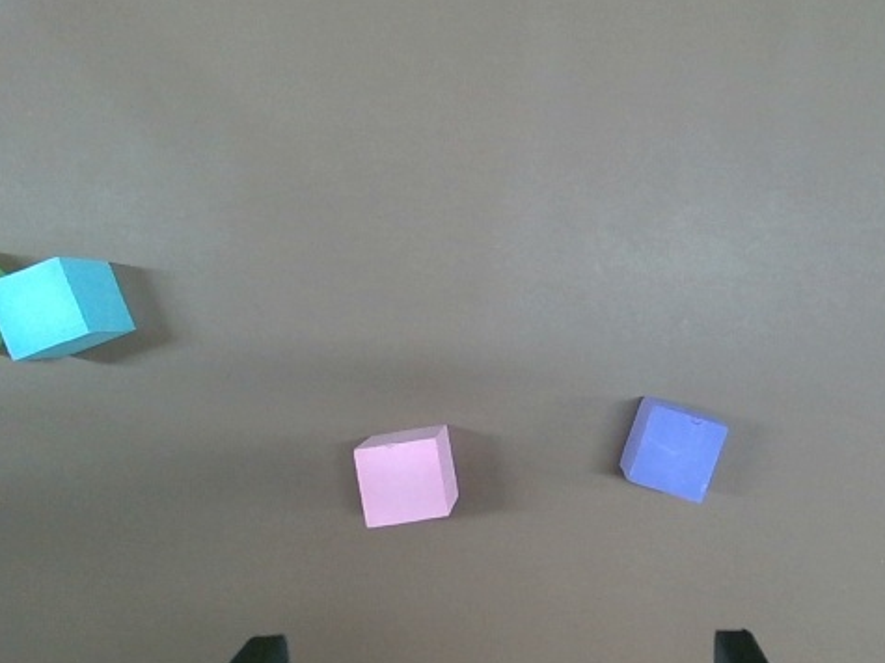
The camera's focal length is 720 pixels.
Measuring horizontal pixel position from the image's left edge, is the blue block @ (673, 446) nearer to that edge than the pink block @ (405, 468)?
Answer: no
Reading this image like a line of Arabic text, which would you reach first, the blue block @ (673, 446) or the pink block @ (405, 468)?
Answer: the blue block
